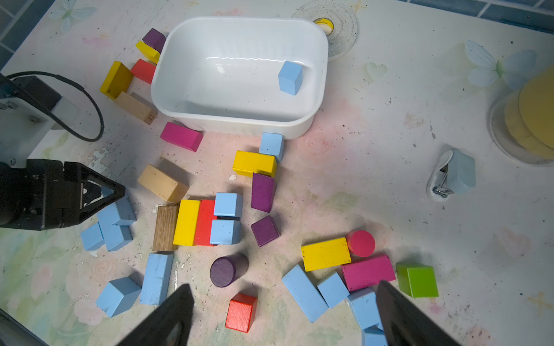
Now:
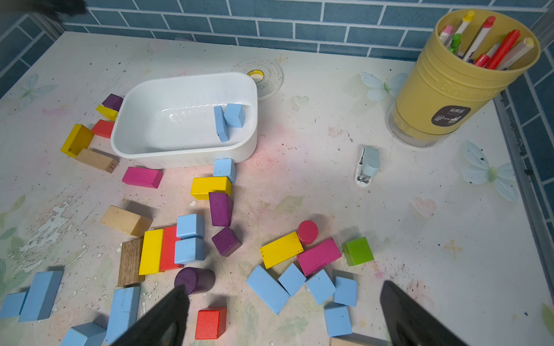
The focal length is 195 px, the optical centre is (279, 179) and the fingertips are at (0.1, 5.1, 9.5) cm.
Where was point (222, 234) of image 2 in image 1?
[263, 224]
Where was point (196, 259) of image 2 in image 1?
[232, 244]
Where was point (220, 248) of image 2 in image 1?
[260, 239]
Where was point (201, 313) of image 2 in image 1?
[233, 302]
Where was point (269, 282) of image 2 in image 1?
[307, 286]
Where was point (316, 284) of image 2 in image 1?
[362, 306]
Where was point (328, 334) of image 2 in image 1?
out of view
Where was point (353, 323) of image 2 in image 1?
out of view
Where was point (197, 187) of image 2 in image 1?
[240, 163]
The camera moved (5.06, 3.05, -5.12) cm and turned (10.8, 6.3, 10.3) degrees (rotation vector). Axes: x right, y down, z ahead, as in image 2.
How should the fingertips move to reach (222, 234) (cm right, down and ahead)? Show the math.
Same point in image 1: (263, 224)
Lens distortion: small
Without the rotation = (263, 224) rotated by (-10.8, -6.3, -10.3) degrees = (252, 270)
Disparity in y = 270 - 234 = 36 px
Pixels from centre = 270 - 179 = 91 px
Depth = (focal length × move down - pixels from centre × move ahead) / disparity = (195 × 3.05 - 91 × (-5.12)) / 36 = (594.75 - (-465.92)) / 36 = 1060.67 / 36 = 29.5 cm
Right of the camera ≈ -8.6 cm
Down from the camera ≈ 7.8 cm
Offset = (right, down, depth) - fingertips = (-8.6, 7.8, 29.5) - (0.1, 5.1, 9.5) = (-8.7, 2.7, 20.0) cm
Between the fingers? no
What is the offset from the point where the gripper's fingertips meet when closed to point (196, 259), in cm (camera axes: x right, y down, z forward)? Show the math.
Same point in image 1: (232, 244)
Lens distortion: small
Without the rotation = (232, 244) rotated by (-10.8, -6.3, -10.3) degrees = (221, 302)
Disparity in y = 302 - 259 = 43 px
Pixels from centre = 302 - 179 = 123 px
Depth = (focal length × move down - pixels from centre × move ahead) / disparity = (195 × 3.05 - 123 × (-5.12)) / 43 = (594.75 - (-629.76)) / 43 = 1224.51 / 43 = 28.5 cm
Right of the camera ≈ -12.2 cm
Down from the camera ≈ 10.9 cm
Offset = (right, down, depth) - fingertips = (-12.2, 10.9, 28.5) - (0.1, 5.1, 9.5) = (-12.3, 5.8, 19.0) cm
Between the fingers? no
